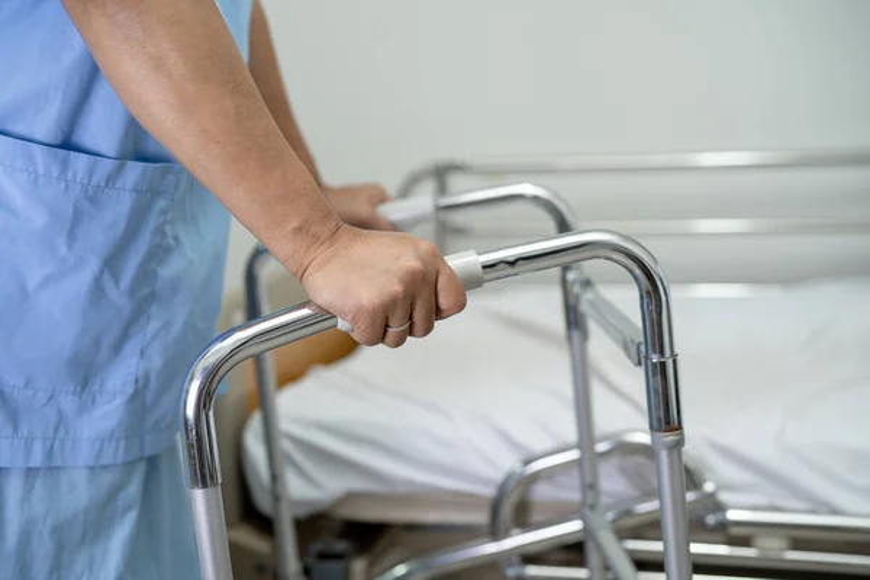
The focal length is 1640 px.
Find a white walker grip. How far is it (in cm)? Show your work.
Location: (457, 266)
Opposite edges: (338, 328), (479, 263)
Apparent size = sqrt((479 - 338)^2 + (328 - 263)^2) = 155 px
Actual size: about 11.5 cm
Depth = focal length * actual size / apparent size = 1640 * 11.5 / 155 = 121.7 cm
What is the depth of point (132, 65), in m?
1.14
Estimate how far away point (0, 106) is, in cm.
127.9
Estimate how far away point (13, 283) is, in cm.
129.3
